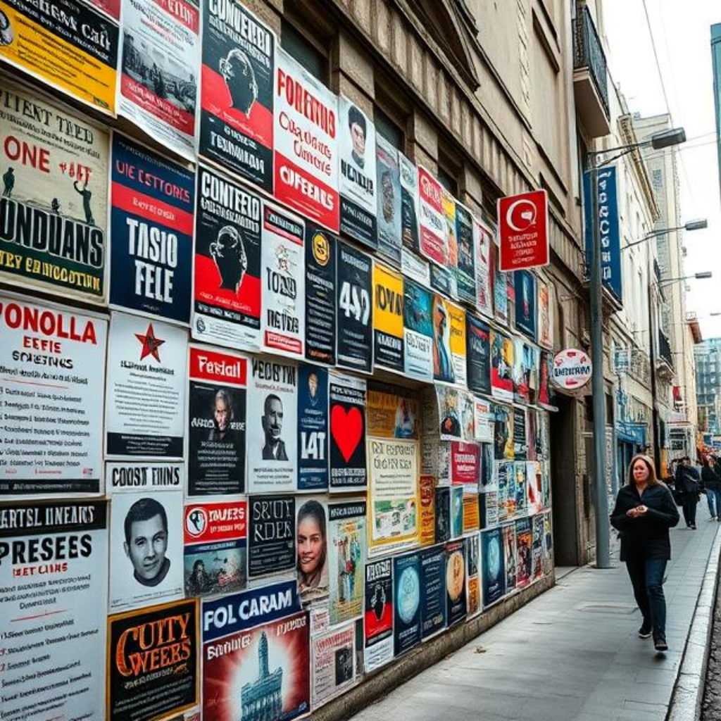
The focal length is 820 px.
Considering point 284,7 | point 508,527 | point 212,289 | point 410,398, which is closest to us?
point 212,289

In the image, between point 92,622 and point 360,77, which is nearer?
point 92,622

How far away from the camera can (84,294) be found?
3.78 metres

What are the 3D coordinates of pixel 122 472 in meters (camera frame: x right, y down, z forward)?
(-1.16, 0.54, 3.95)

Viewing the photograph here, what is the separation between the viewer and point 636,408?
112ft

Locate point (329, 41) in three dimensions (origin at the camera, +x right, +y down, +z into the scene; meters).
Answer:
(-0.26, -2.69, 6.86)

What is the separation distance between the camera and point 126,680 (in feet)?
12.7

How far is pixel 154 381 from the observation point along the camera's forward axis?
167 inches

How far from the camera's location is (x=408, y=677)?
23.0ft

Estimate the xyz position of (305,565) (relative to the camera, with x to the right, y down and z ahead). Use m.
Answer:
(-0.38, 1.41, 5.63)

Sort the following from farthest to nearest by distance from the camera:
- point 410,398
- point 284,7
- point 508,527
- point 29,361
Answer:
point 508,527, point 410,398, point 284,7, point 29,361

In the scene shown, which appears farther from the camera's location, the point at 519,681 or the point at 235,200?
the point at 519,681

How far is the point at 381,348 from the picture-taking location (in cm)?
702

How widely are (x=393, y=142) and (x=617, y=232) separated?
12705 mm

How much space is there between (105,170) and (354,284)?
291cm

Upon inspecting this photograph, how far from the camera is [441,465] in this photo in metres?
8.09

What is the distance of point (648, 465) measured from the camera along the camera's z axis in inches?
326

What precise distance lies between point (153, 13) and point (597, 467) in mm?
12353

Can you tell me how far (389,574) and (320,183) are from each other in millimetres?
3284

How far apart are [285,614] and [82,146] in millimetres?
3155

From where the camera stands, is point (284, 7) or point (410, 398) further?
point (410, 398)

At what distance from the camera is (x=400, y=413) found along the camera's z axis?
770cm

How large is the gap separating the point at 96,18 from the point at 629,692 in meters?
5.96
